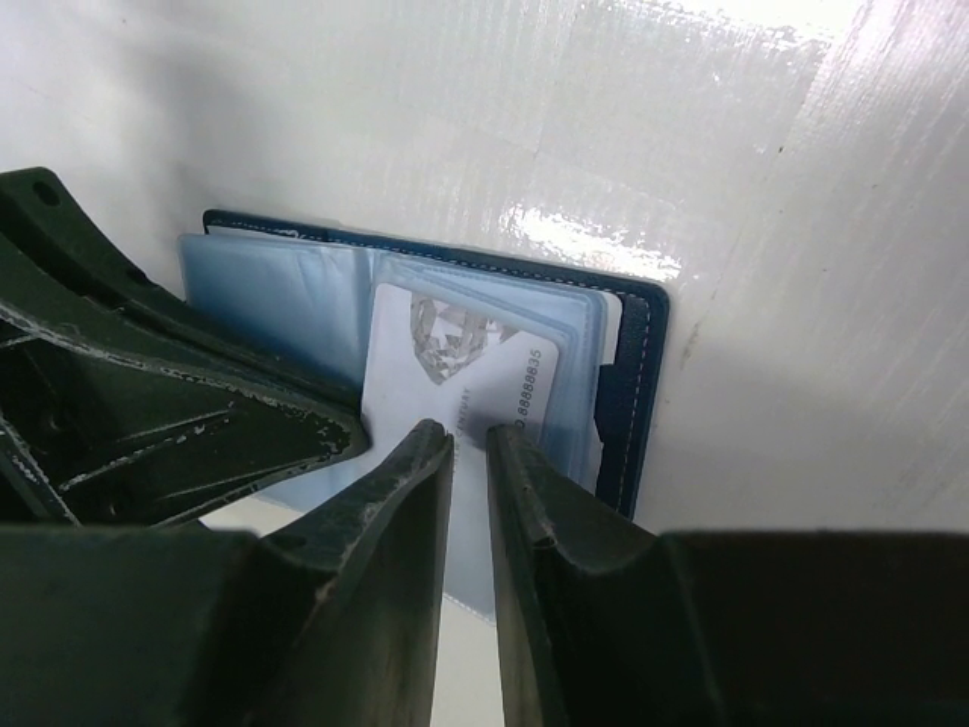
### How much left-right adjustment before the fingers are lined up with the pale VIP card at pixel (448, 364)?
7 mm to the left, more or less.

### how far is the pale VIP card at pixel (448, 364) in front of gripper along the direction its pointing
Still 15 mm.

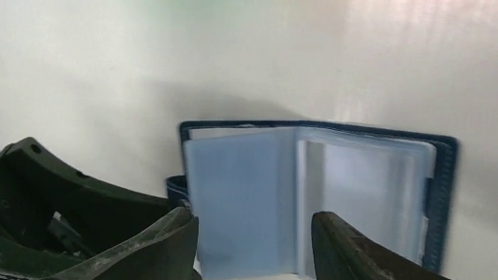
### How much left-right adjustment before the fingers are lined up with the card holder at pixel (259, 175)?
1 mm to the right, more or less.

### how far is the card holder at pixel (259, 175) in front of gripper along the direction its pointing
Still 57 mm.

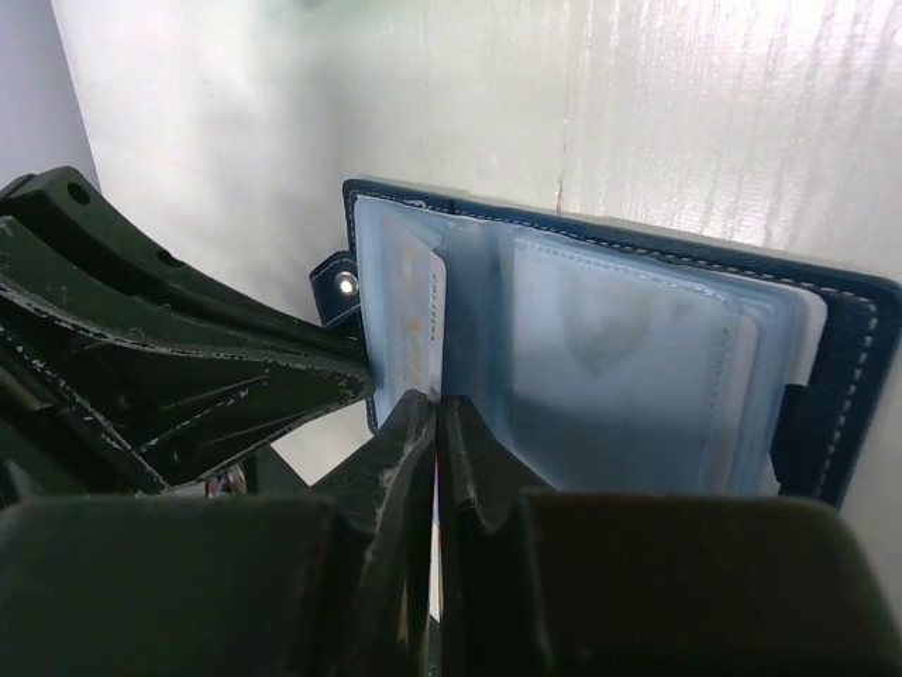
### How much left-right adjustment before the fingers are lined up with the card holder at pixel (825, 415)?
70 mm to the right, more or less.

